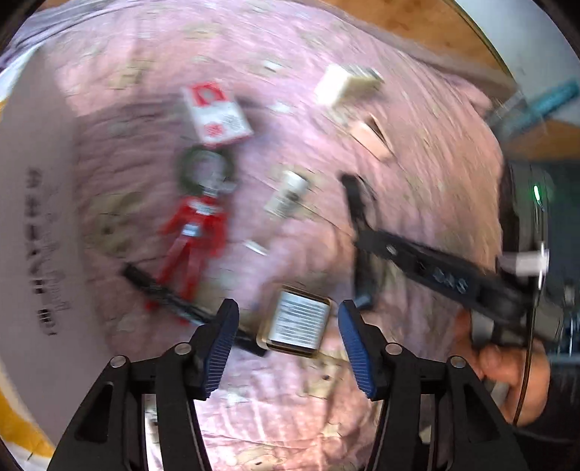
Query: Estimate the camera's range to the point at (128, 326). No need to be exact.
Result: Approx. 0.14 m
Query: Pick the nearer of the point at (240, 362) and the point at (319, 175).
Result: The point at (240, 362)
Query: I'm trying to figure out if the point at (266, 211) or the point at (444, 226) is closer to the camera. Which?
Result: The point at (266, 211)
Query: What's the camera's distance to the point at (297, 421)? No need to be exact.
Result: Approx. 0.18 m
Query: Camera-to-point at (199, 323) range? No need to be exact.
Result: Approx. 0.16 m
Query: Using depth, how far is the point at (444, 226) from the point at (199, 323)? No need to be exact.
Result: Approx. 0.35 m
